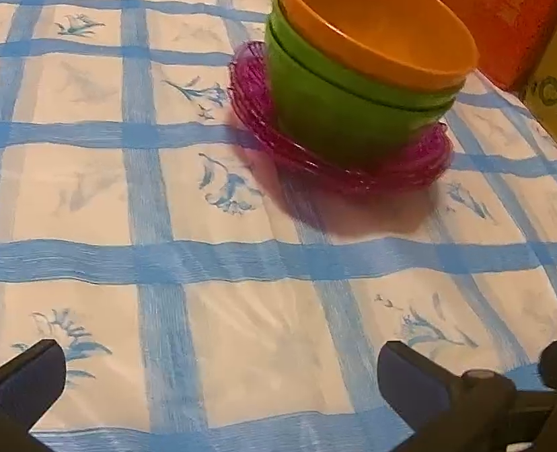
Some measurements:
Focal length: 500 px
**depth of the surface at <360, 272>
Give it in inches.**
I'd say 12.8 in.

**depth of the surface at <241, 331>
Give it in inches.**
I'd say 10.7 in.

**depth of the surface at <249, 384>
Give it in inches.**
I'd say 9.8 in.

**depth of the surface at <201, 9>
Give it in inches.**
I'd say 20.6 in.

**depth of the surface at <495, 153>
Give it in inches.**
I'd say 19.4 in.

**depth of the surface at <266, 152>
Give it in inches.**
I'd say 14.8 in.

